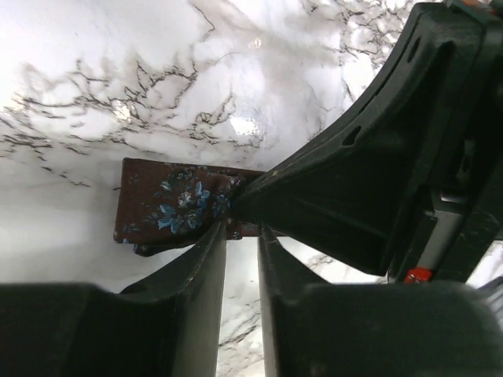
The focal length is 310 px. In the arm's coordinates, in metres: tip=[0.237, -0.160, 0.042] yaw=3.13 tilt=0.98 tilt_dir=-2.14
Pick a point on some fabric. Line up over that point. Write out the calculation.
Fabric: at (170, 202)
Going straight down, the gripper lands at: (207, 221)
Offset right in the picture ≈ -0.030 m
Offset up in the picture ≈ 0.016 m
Picture right, in the arm's axes = (cos(yaw), sin(yaw)) = (cos(3.13), sin(3.13)) = (-1.000, 0.012)
Picture up, in the arm's axes = (-sin(yaw), cos(yaw)) = (-0.012, -1.000)
Move = offset right * picture right + offset up * picture up = -0.030 * (-1.000, 0.012) + 0.016 * (-0.012, -1.000) = (0.030, -0.016) m
Goal = tip + move = (0.237, -0.160) + (0.030, -0.016) = (0.267, -0.176) m
Distance to move = sqrt(0.030^2 + (-0.016)^2) = 0.034 m
Lined up already (within 0.02 m)? 0.034 >= 0.02, so no
